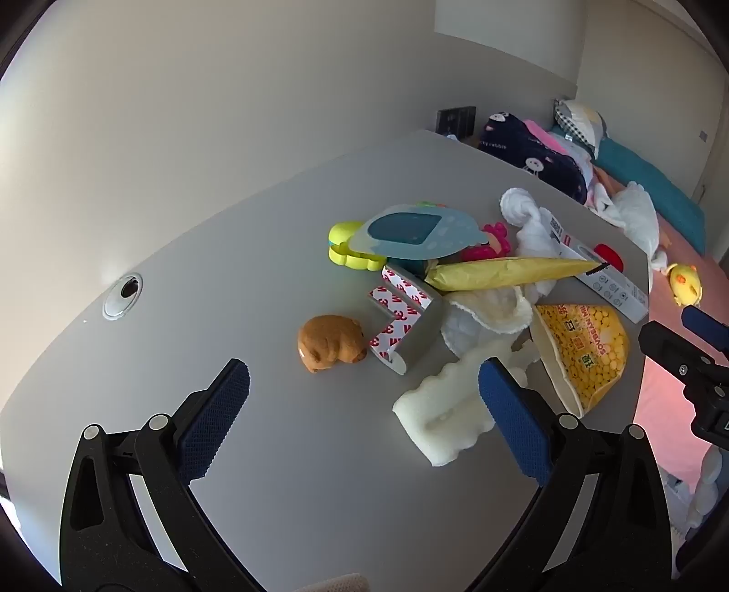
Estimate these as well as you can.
camera depth of the spot at 422,201:
32.1 cm
the white foam scrap near 440,415 z distance from camera:
14.8 cm
depth of the spot at 198,489:
12.5 cm
range to the spot at 285,86:
26.7 cm
camera distance the spot at 174,351 minus the spot at 319,484:
5.2 cm
foreground pick, the spot at 299,262 vs the spot at 504,189:
the spot at 299,262
